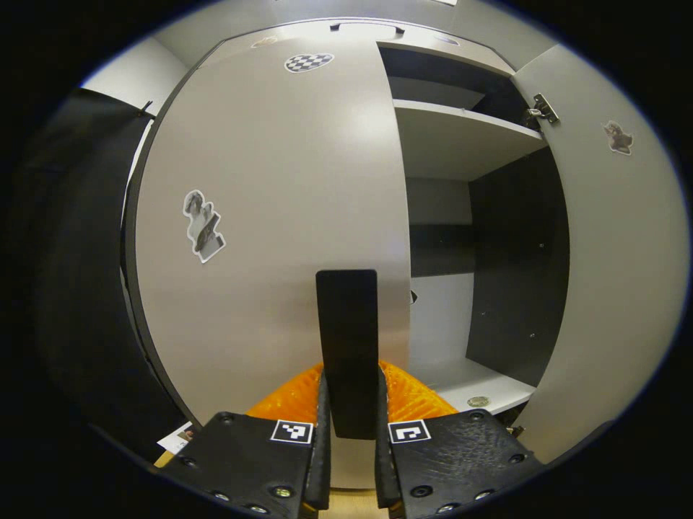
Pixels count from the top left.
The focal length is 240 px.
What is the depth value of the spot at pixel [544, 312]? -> 0.226 meters from the camera.
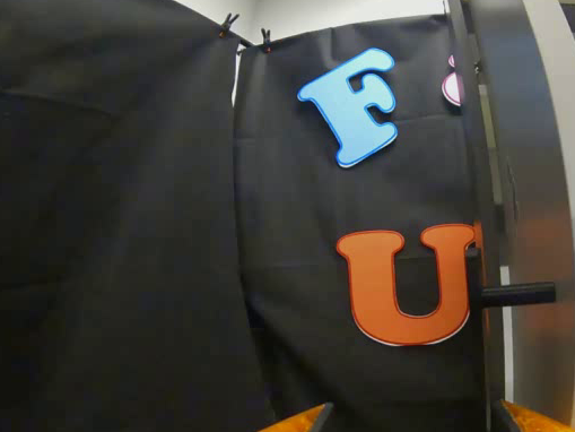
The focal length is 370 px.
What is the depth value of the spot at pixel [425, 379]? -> 0.695 meters from the camera.
